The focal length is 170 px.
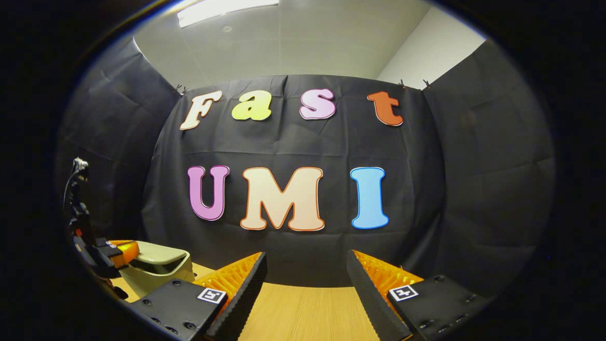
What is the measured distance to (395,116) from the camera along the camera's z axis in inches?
30.69

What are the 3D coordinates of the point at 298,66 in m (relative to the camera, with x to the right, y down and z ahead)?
(-0.085, -1.787, 2.070)

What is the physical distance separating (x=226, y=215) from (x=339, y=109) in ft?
2.651

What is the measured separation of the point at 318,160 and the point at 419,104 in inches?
33.12

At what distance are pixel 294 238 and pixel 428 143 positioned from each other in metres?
0.871

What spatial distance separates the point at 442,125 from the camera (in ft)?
2.334

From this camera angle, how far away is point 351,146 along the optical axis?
725 mm

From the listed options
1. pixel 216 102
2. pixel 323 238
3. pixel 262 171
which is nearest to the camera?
pixel 323 238

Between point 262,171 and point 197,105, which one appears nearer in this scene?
point 262,171

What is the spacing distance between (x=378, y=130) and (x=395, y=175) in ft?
0.878

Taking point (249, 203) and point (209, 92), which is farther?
point (209, 92)

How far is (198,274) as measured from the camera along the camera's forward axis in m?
0.529

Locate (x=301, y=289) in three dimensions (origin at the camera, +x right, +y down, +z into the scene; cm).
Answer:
(-1.0, 59.4, 55.6)

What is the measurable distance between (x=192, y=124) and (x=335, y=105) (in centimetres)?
85.2

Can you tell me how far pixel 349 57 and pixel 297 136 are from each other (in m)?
2.158

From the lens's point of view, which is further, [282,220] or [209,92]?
[209,92]

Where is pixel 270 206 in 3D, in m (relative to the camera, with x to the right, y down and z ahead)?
(-0.135, 0.167, 0.662)

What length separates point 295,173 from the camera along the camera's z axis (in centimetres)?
69.8

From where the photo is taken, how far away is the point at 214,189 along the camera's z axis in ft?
2.262

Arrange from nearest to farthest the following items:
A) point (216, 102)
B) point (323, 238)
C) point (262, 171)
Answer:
1. point (323, 238)
2. point (262, 171)
3. point (216, 102)

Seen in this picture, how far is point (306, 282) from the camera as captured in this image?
57.0 centimetres

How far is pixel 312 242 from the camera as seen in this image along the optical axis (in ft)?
2.013

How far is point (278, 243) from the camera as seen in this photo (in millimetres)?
622
